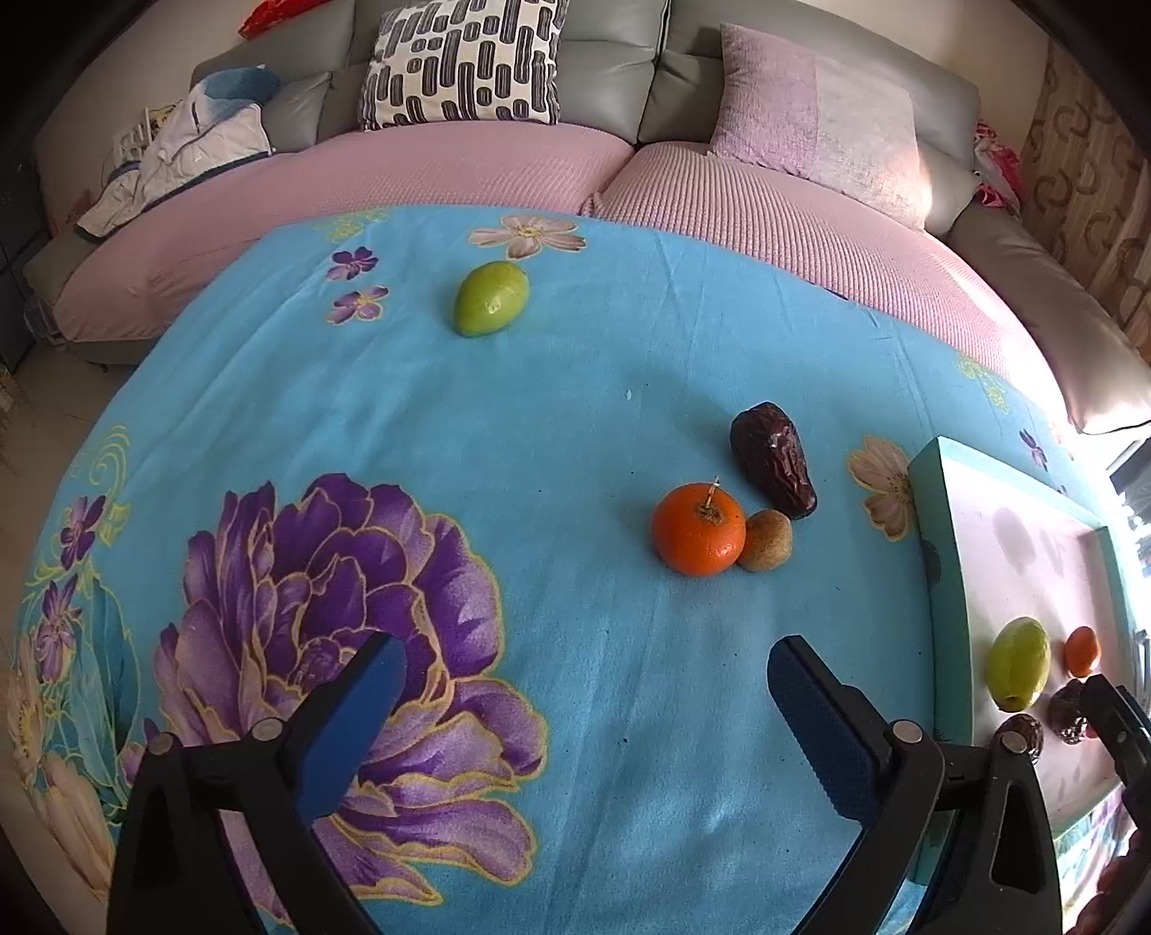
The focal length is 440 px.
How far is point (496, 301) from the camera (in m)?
0.217
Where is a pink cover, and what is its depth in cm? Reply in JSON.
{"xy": [489, 160], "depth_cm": 41.2}
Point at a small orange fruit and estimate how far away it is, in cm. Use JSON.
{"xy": [697, 523], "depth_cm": 15.3}
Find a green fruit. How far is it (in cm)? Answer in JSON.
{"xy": [493, 293], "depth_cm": 21.6}
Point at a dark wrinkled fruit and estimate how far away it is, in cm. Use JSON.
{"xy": [765, 439], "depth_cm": 17.8}
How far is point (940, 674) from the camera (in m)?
0.143
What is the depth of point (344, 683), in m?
0.079
